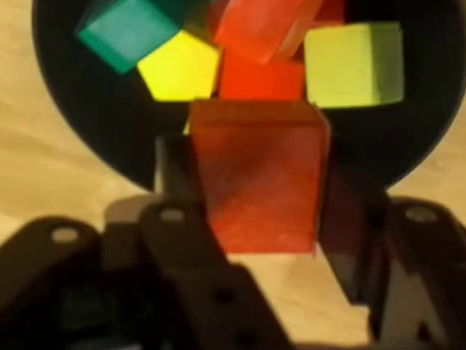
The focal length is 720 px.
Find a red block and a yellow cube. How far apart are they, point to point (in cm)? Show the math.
Red block: at (260, 139), depth: about 15.3 cm
Yellow cube: at (351, 50), depth: about 29.4 cm
Gap in the image plane: about 7.0 cm
Depth gap = 29.4 - 15.3 = 14.1 cm
Total distance = sqrt(gap in the image plane^2 + depth gap^2) = sqrt(7.0^2 + 14.1^2) = 15.7 cm
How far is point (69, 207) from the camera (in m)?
0.458
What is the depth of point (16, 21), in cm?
38.3
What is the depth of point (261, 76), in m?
0.316
